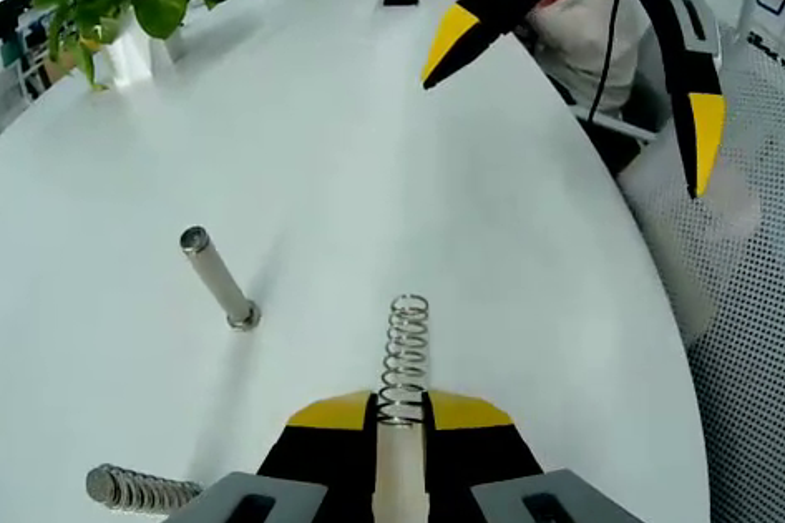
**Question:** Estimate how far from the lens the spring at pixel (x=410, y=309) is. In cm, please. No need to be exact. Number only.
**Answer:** 16

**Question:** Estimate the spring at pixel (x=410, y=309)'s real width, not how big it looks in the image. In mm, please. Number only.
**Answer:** 19

